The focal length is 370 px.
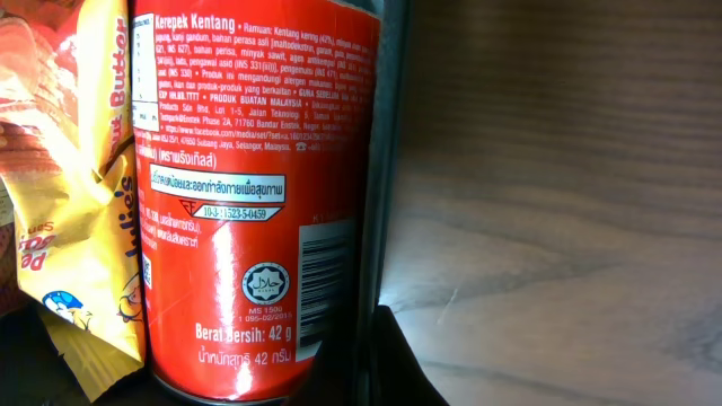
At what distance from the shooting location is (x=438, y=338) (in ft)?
0.532

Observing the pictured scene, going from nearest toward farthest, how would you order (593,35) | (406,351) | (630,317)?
(406,351)
(593,35)
(630,317)

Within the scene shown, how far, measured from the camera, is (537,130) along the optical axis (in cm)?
14.0

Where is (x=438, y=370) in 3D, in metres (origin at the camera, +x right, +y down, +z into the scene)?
(0.037, 0.077, 0.166)

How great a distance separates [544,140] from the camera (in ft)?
0.463

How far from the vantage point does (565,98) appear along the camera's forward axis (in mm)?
137

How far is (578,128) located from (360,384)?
0.123 meters

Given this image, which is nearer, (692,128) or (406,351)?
(406,351)

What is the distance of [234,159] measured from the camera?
8.6 centimetres

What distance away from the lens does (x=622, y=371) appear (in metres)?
0.158

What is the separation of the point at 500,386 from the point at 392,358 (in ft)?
0.420

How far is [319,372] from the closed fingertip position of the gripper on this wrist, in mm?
35

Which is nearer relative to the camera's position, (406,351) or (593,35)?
(406,351)

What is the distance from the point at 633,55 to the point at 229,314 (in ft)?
0.528

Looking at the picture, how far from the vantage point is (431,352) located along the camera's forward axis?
164 millimetres

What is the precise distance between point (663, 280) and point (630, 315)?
1.9 cm

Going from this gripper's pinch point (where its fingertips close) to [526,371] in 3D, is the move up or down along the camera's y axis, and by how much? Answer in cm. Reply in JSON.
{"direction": "down", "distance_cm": 4.1}

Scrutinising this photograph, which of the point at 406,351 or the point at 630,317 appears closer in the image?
the point at 406,351

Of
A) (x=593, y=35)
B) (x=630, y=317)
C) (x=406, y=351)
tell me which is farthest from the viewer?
(x=630, y=317)

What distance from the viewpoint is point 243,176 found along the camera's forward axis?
0.086m

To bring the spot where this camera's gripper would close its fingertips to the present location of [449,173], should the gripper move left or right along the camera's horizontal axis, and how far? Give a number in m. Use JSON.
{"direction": "right", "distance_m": 0.037}

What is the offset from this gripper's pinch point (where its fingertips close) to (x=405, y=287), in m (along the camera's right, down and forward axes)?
(0.021, 0.002, 0.063)

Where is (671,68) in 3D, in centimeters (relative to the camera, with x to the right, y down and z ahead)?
(11.5, -4.9, 13.2)

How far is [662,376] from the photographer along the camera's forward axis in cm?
15.7

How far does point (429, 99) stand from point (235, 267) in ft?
0.313

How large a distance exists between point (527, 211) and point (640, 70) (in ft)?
0.212

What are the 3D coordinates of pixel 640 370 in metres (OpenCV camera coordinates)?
(0.123, 0.074, 0.158)
